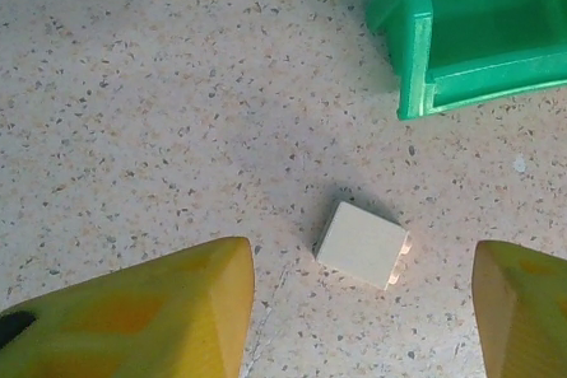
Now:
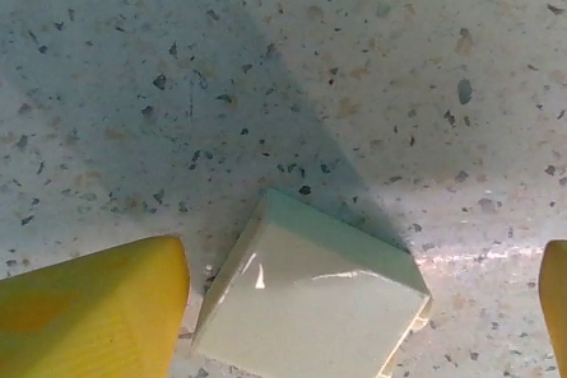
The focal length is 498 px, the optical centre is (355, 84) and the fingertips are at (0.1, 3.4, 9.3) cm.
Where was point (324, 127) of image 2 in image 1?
[357, 170]
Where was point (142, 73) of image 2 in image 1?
[285, 154]
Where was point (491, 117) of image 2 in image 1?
[424, 160]
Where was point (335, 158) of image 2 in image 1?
[363, 183]
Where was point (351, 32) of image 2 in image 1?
[363, 130]
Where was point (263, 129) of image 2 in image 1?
[333, 173]
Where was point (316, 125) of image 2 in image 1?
[354, 169]
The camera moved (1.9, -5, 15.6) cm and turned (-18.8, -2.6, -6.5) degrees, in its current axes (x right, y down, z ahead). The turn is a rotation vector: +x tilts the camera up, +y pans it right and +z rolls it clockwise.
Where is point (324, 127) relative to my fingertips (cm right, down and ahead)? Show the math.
Same point in image 1: (357, 170)
Lens distortion: small
Without the rotation = (357, 170) rotated by (18.8, 2.6, 6.5) degrees = (379, 6)
Parallax in y = 6 - 127 = -121 px
Pixels from centre = 6 - 84 = -78 px
Depth = (focal length · move down - pixels from centre · move ahead) / parallax = (498 · (-5) - (-78) · 15.6) / (-121) = (-2490 - (-1216.8)) / (-121) = -1273.2 / (-121) = 10.5 cm
Right of the camera = (x - centre x) · depth / focal length = (324 - 355) · 10.5 / 498 = -0.7 cm
Down from the camera = (y - centre y) · depth / focal length = (127 - 84) · 10.5 / 498 = 0.9 cm
Offset = (right, down, depth) - fingertips = (-0.7, 0.9, 10.5) - (0.1, 3.4, 9.3) = (-0.8, -2.5, 1.2) cm
Would the fingertips close on that exact spot? no
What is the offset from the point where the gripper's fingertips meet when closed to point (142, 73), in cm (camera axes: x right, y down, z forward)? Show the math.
Same point in image 1: (285, 154)
Lens distortion: small
Without the rotation = (285, 154) rotated by (18.8, 2.6, 6.5) degrees = (309, -18)
Parallax in x = 309 - 142 = 167 px
Pixels from centre = 309 - 355 = -46 px
Depth = (focal length · move right - pixels from centre · move ahead) / parallax = (498 · 1.9 - (-46) · 15.6) / 167 = (946.2 - (-717.6)) / 167 = 1663.8 / 167 = 10.0 cm
Right of the camera = (x - centre x) · depth / focal length = (142 - 355) · 10.0 / 498 = -4.3 cm
Down from the camera = (y - centre y) · depth / focal length = (73 - 84) · 10.0 / 498 = -0.2 cm
Offset = (right, down, depth) - fingertips = (-4.3, -0.2, 10.0) - (0.1, 3.4, 9.3) = (-4.4, -3.6, 0.7) cm
Would the fingertips close on that exact spot? no
